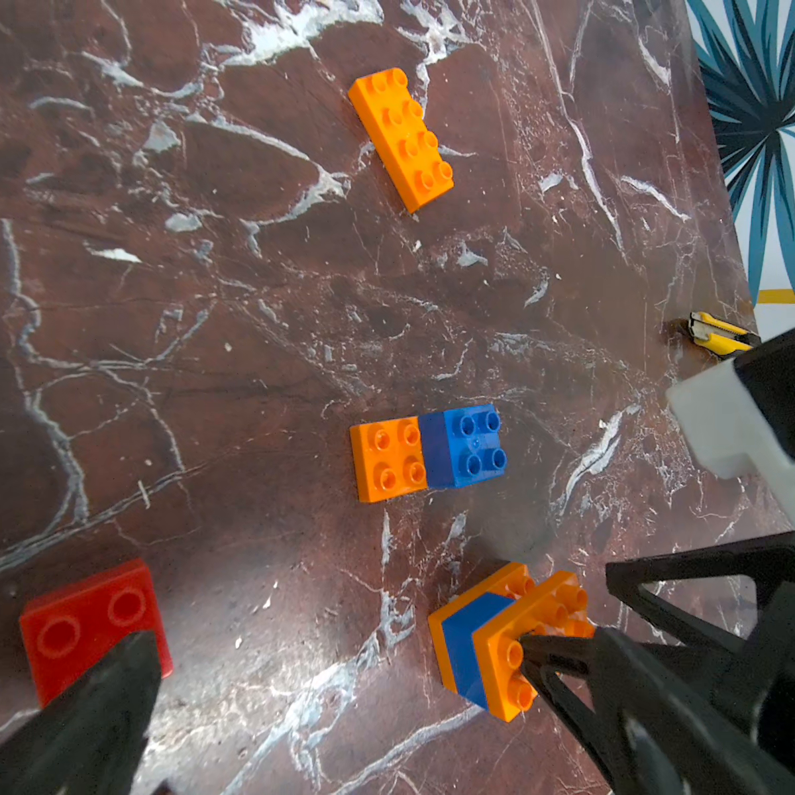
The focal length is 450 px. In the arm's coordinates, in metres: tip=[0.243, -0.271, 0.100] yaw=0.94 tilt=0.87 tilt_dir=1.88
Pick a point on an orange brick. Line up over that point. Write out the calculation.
Orange brick: pixel (388, 111)
Where the gripper would land: (237, 583)
Offset right in the image ≈ 0.059 m
Offset up in the image ≈ 0.206 m
Image right, in the arm's axes = (cos(yaw), sin(yaw)) = (cos(0.94), sin(0.94)) = (0.590, 0.808)
Image up, in the arm's axes = (-sin(yaw), cos(yaw)) = (-0.808, 0.590)
Move = offset right × image right + offset up × image up = 0.059 × (0.590, 0.808) + 0.206 × (-0.808, 0.590) = (-0.132, 0.169) m
Goal = tip + move = (0.243, -0.271) + (-0.132, 0.169) = (0.111, -0.102) m
Distance to move = √((-0.132)² + 0.169²) = 0.214 m
Lined up already (within 0.02 m)? 0.214 ≥ 0.02, so no
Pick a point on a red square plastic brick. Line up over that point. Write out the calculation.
Red square plastic brick: pixel (75, 622)
Where the gripper would land: (237, 583)
Offset right in the image ≈ -0.052 m
Offset up in the image ≈ -0.001 m
Image right, in the arm's axes = (cos(yaw), sin(yaw)) = (cos(0.94), sin(0.94)) = (0.590, 0.808)
Image up, in the arm's axes = (-sin(yaw), cos(yaw)) = (-0.808, 0.590)
Move = offset right × image right + offset up × image up = -0.052 × (0.590, 0.808) + (-0.001) × (-0.808, 0.590) = (-0.030, -0.043) m
Goal = tip + move = (0.243, -0.271) + (-0.030, -0.043) = (0.213, -0.314) m
Distance to move = √((-0.030)² + (-0.043)²) = 0.052 m
Lined up already (within 0.02 m)? 0.052 ≥ 0.02, so no
